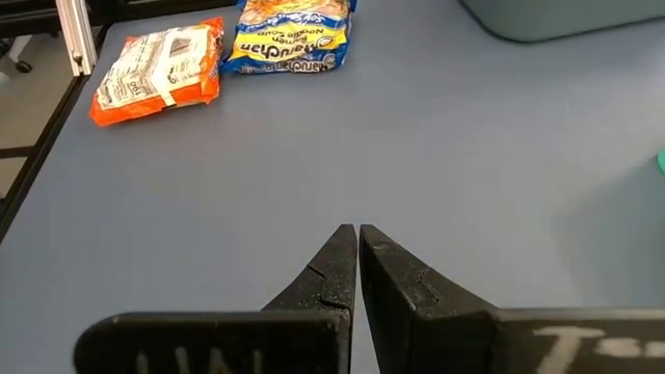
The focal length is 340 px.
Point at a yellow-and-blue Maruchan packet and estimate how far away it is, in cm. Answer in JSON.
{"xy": [292, 31], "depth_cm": 33.8}
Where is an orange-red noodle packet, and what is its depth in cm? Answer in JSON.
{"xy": [162, 76], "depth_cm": 29.4}
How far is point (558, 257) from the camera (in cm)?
20.6
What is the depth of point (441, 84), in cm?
30.8
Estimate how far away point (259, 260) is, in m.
0.221
